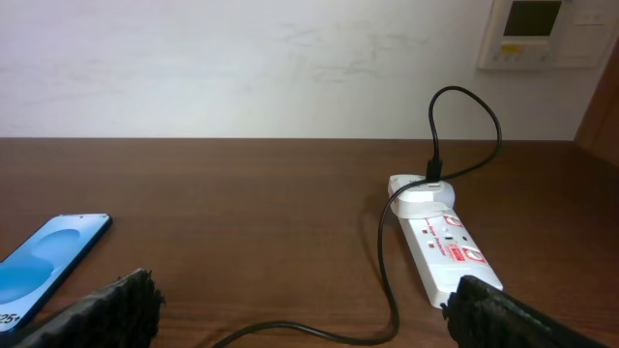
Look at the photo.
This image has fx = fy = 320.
Query: How far away along the pointing direction is the phone from the gripper fingertips? I need it in centimeters.
Result: 17.5 cm
Query: How far must the arm move sideways so the gripper is aligned with the phone? I need it in centimeters.
Result: left by 27.2 cm
